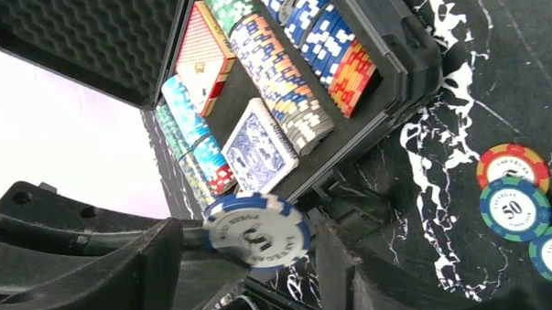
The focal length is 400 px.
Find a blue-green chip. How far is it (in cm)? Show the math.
Position in the image: (516, 211)
Endpoints: (494, 232), (534, 186)
Span in the image = sqrt((534 - 494)^2 + (232 - 186)^2) = 61 px
Physical span ≈ 3.7 cm
Depth = focal length * physical span / span in the image = 400 * 3.7 / 61 = 24.3 cm
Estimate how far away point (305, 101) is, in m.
0.27
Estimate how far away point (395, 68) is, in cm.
21.7
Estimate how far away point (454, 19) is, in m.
0.23
